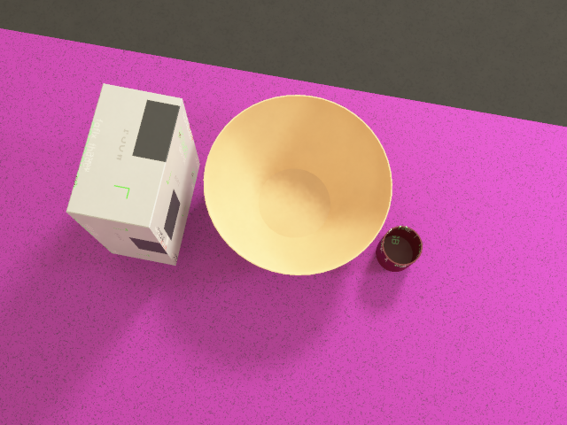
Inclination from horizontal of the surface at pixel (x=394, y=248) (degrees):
0
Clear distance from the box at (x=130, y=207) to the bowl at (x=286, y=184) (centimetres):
2.0
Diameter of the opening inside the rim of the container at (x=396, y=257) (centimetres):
4.1
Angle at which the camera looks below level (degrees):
75
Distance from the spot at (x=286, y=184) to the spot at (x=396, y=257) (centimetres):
15.3
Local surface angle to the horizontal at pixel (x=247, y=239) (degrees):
51
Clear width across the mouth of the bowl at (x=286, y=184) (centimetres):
19.6
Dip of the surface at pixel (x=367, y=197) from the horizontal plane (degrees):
54
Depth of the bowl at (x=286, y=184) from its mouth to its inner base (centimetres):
8.1
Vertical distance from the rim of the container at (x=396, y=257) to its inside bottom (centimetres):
4.1
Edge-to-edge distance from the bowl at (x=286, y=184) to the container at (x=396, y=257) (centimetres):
2.1
